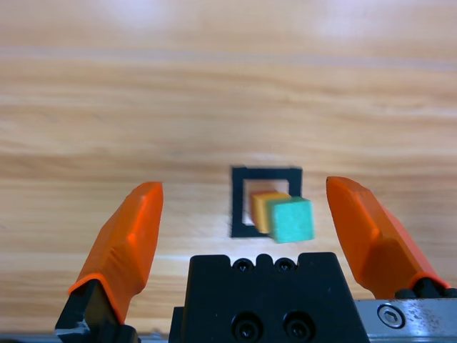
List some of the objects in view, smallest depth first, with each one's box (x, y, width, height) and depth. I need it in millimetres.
1. green cube: [266, 197, 48, 46]; 301 mm
2. yellow cube: [250, 192, 41, 42]; 328 mm
3. black square frame: [231, 166, 72, 72]; 377 mm

